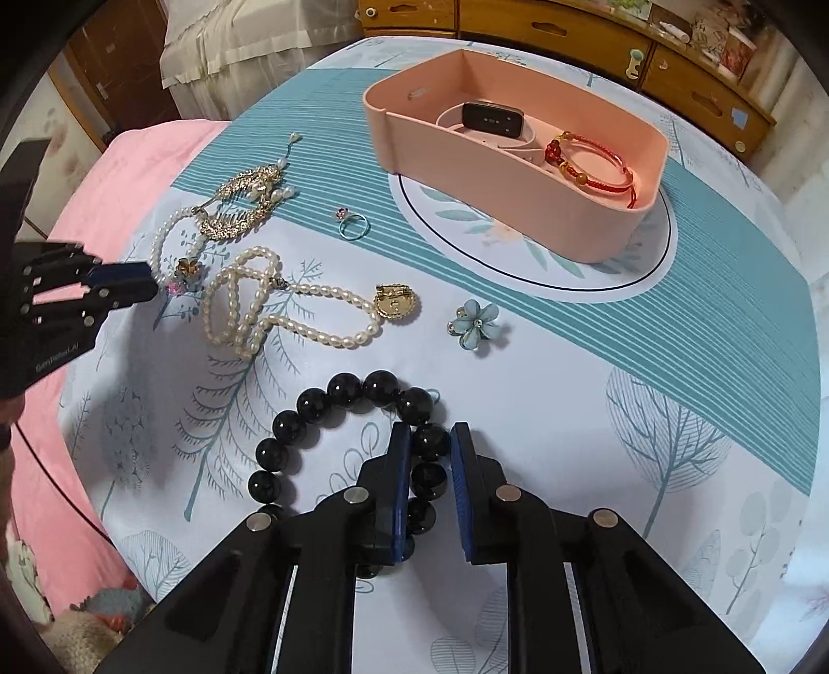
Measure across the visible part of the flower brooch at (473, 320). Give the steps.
Physical size ≈ 2.0 cm
Endpoints: (461, 307), (491, 339)
Size in the image = √((491 − 461)² + (339 − 307)²) = 44 px
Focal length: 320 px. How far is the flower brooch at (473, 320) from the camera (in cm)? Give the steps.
Depth = focal length × physical size ÷ size in the image = 320 × 2.0 ÷ 44 = 14.5 cm
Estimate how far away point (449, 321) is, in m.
0.145
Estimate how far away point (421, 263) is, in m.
0.156
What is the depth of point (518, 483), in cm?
12.3
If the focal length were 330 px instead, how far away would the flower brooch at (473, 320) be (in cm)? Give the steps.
Depth = focal length × physical size ÷ size in the image = 330 × 2.0 ÷ 44 = 15.0 cm
